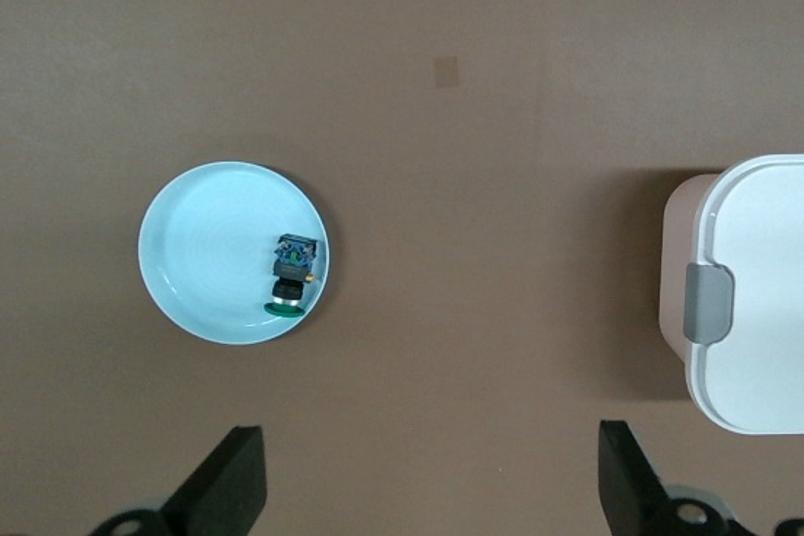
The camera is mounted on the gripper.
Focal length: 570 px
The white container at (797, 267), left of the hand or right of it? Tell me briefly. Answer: My answer: right.
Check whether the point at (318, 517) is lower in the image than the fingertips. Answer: Yes.
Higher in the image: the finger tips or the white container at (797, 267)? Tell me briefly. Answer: In the image, the white container at (797, 267) appears higher than the finger tips.
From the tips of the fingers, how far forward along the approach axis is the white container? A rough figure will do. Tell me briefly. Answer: The white container is 29 centimeters ahead.
